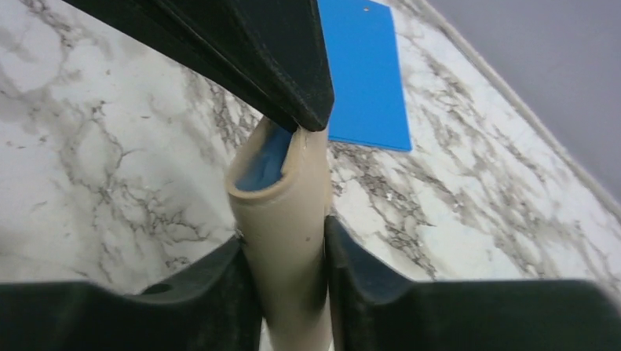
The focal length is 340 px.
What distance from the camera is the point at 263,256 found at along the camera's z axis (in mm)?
102

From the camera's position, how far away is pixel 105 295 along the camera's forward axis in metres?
0.035

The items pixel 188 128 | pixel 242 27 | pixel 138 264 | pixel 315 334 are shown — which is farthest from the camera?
pixel 188 128

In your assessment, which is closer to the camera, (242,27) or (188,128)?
(242,27)

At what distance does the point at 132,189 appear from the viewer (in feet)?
0.859

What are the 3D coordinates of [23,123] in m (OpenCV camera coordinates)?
(-0.219, -0.039, 0.255)

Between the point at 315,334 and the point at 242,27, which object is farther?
the point at 315,334

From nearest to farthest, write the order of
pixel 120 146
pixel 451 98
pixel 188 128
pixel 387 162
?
pixel 120 146, pixel 188 128, pixel 387 162, pixel 451 98

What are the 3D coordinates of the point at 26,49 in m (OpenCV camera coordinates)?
(-0.238, -0.105, 0.281)

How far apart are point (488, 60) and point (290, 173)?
0.568m

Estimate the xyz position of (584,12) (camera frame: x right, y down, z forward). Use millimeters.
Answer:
(350, -208, 436)

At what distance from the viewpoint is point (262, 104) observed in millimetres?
94

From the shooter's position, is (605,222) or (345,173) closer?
(345,173)

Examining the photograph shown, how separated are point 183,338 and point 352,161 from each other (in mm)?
309

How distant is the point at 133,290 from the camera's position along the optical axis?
23.2 centimetres

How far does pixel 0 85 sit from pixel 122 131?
9.4cm

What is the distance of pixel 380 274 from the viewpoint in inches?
3.23

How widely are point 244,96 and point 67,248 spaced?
0.213 metres

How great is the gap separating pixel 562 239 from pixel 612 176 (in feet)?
0.559

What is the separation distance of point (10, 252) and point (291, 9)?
0.819ft

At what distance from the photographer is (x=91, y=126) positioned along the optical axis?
0.894ft

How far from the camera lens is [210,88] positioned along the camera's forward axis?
331 millimetres

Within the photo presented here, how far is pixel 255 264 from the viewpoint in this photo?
10.1 cm
